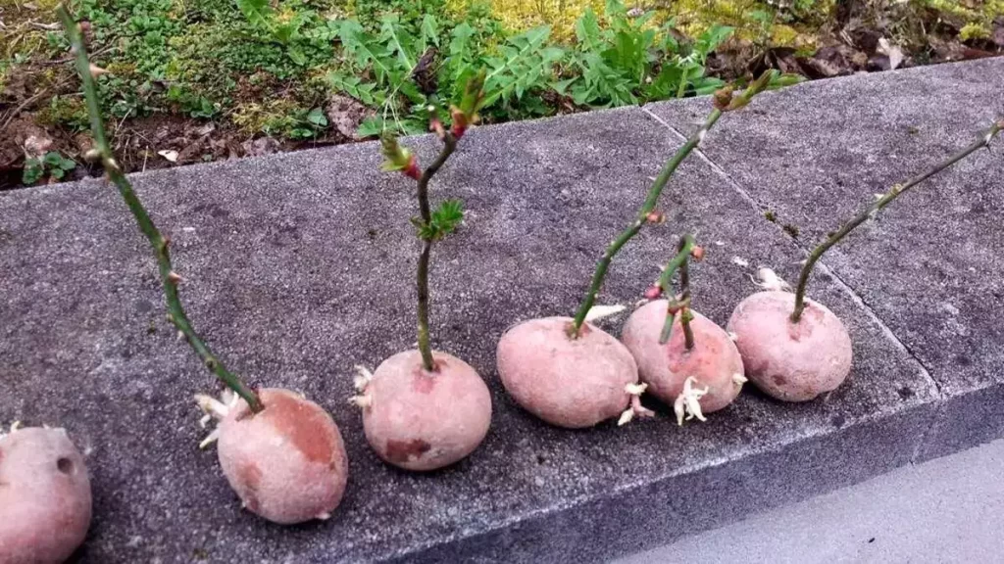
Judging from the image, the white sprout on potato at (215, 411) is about 0.033 m long.
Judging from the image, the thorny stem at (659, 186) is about 0.164 m long.
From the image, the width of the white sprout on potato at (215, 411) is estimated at 0.017 m.
